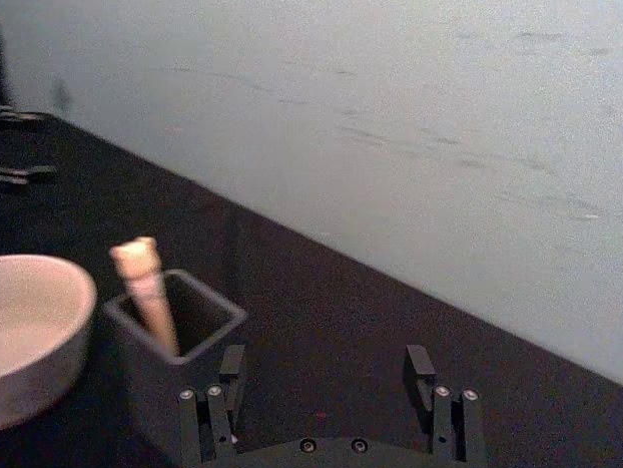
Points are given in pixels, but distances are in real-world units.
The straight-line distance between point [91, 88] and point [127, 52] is 14.0 cm.
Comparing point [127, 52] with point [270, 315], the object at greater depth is point [127, 52].
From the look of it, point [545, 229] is 38.9 cm from the camera.
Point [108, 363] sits 32.9 cm from the camera.
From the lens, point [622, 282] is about 37.0 cm away.
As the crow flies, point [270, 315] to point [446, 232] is 21.5 cm.
